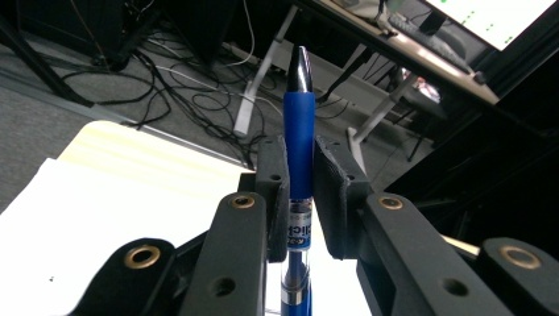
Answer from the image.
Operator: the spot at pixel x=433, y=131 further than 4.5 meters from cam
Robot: no
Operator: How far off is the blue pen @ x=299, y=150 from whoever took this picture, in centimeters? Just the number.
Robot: 10.3
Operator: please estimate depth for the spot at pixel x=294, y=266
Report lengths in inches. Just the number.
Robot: 4.1
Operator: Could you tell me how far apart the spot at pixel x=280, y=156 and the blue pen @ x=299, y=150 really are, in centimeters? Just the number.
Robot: 1.2
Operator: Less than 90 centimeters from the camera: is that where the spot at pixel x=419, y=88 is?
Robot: no
